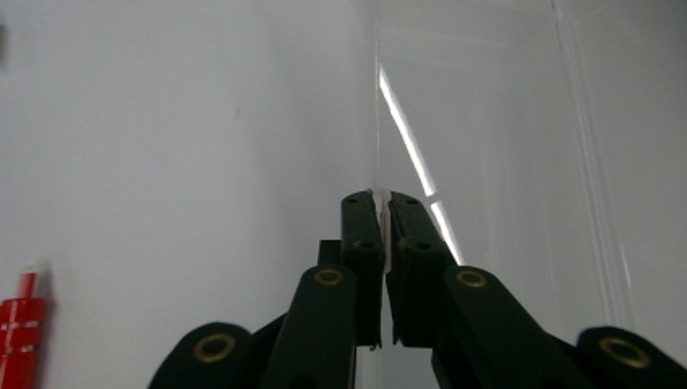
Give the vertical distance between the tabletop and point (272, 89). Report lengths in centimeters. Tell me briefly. Measured up from the tabletop, point (272, 89) is at 0.0 cm.
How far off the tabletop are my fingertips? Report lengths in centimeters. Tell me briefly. The fingertips are 5.2 cm off the tabletop.
